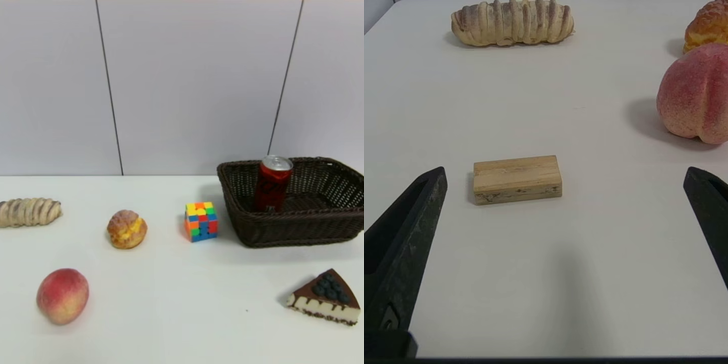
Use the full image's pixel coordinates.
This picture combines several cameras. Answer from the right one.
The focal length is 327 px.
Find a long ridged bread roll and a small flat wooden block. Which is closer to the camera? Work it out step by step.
Long ridged bread roll: pixel (512, 22), depth ≈ 39.3 cm
Small flat wooden block: pixel (517, 179), depth ≈ 22.6 cm
Comparison: 22.6 < 39.3
Closer: small flat wooden block
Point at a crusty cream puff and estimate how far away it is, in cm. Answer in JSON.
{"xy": [722, 26], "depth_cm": 33.9}
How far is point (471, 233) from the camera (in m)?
0.217
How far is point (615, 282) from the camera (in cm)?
19.0
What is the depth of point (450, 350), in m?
0.167
